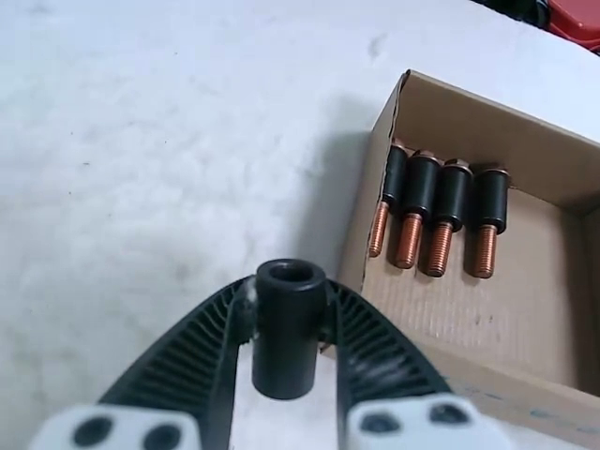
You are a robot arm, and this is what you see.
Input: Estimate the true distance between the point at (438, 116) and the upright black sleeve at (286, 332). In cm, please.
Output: roughly 16.9cm
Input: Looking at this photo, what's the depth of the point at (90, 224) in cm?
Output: Maybe 19.7cm.
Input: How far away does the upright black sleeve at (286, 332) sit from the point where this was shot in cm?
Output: It's about 12.2cm away.
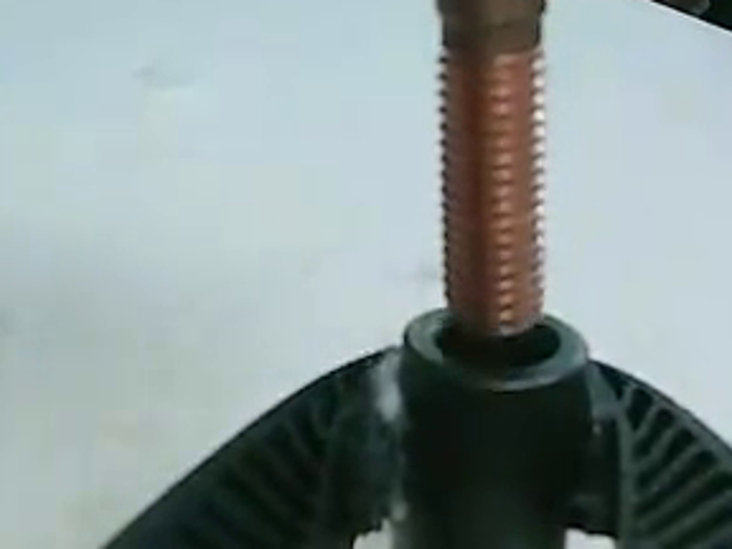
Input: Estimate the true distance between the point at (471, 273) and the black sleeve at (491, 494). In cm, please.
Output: roughly 2.3cm
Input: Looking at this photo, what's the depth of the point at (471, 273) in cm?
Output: Maybe 11.5cm.
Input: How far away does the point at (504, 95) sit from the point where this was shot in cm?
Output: It's about 10.7cm away.
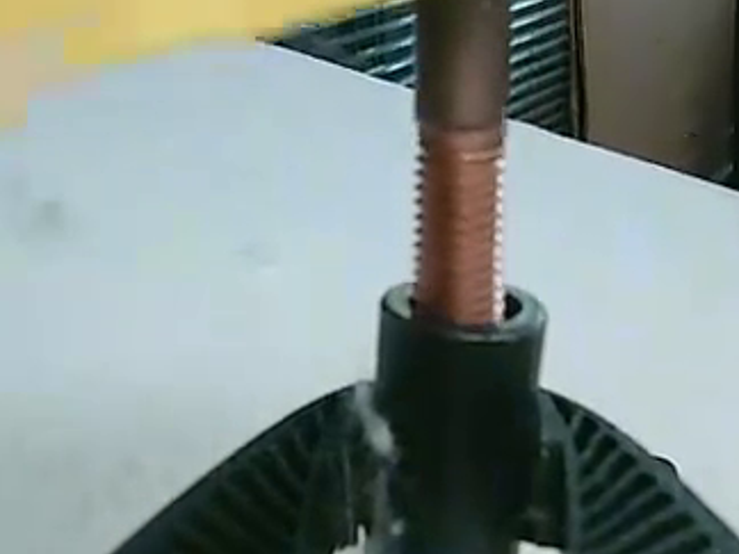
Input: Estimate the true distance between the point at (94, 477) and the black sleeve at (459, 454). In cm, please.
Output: roughly 21.6cm
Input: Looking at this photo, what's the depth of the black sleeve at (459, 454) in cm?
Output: Maybe 12.3cm.
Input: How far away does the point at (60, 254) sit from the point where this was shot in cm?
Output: It's about 42.3cm away.
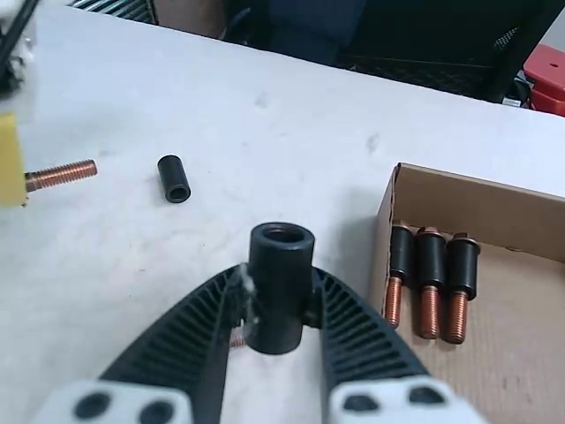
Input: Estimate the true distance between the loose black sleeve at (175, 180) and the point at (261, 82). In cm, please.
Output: roughly 17.3cm
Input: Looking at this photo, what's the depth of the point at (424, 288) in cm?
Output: Maybe 23.8cm.
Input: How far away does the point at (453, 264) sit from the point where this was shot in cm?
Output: It's about 24.4cm away.
